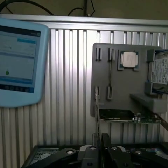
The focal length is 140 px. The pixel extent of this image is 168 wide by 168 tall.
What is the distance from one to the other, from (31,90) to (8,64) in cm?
8.8

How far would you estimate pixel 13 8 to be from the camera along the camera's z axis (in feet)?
3.80

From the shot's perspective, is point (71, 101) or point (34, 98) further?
point (71, 101)

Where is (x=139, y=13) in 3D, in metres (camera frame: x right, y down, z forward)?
(0.495, -0.634, 1.215)

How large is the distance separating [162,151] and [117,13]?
46.00 inches

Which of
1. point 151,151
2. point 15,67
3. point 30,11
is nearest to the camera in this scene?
point 15,67

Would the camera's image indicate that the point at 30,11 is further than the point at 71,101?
Yes

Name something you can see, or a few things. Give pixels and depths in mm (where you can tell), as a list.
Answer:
- ram [97, 112]
- gray fixture [128, 83]: 403 mm

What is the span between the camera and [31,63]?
0.36 meters

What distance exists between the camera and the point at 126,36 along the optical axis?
400 mm

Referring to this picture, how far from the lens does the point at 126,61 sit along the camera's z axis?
1.259ft

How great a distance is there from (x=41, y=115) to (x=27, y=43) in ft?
0.66

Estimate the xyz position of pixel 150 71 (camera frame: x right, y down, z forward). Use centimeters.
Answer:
(18.9, -3.6, 38.5)

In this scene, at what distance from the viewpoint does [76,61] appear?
399 millimetres

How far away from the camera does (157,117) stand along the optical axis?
1.108 ft

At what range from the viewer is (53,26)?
387 mm

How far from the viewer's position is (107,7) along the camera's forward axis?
1203 millimetres

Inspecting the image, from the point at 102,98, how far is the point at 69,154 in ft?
1.03
